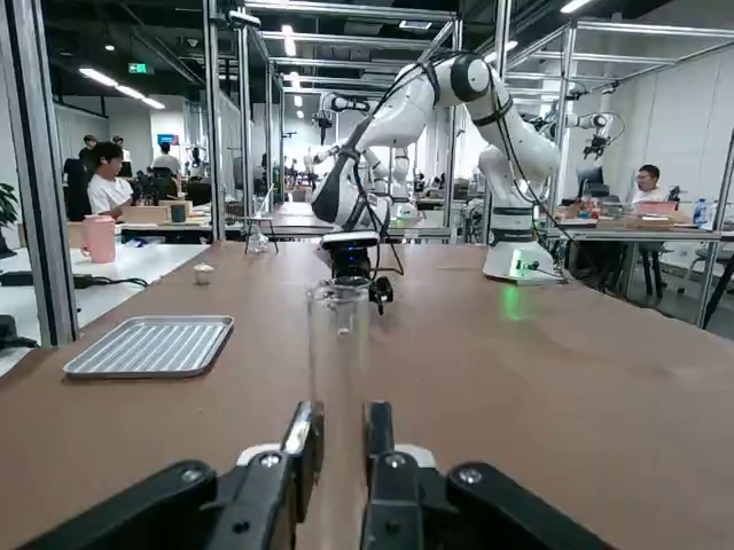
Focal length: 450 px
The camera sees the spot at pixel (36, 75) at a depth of 62 centimeters.
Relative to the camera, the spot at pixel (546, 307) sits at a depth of 102 centimeters.
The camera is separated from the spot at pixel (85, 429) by 49 centimeters.
